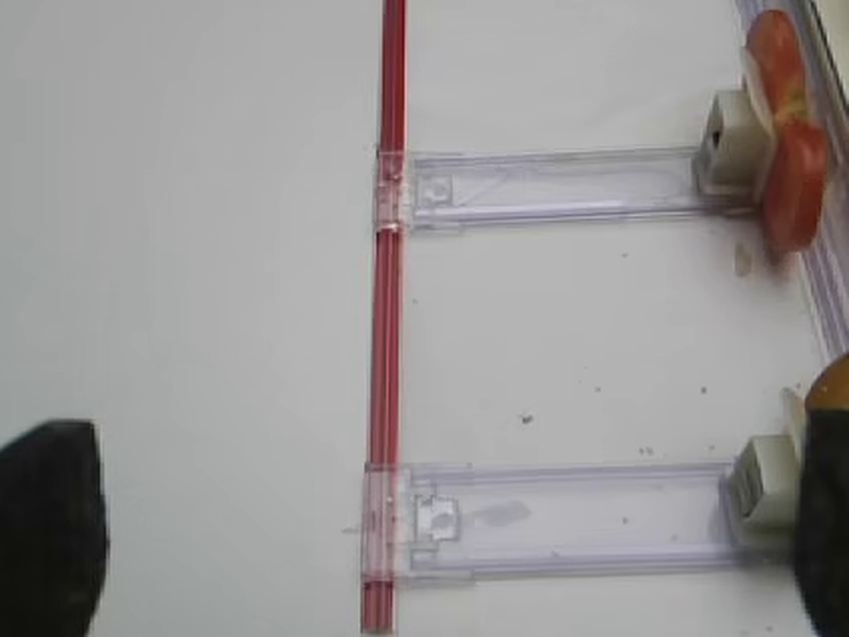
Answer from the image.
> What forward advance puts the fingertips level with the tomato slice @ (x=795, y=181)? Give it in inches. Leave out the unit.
8.7
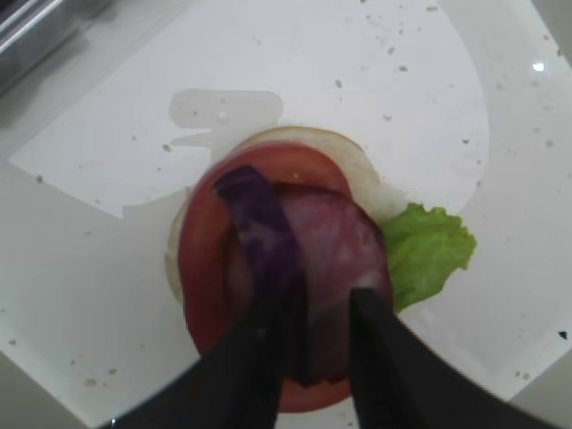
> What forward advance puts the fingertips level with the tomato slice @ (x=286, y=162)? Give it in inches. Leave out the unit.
1.8
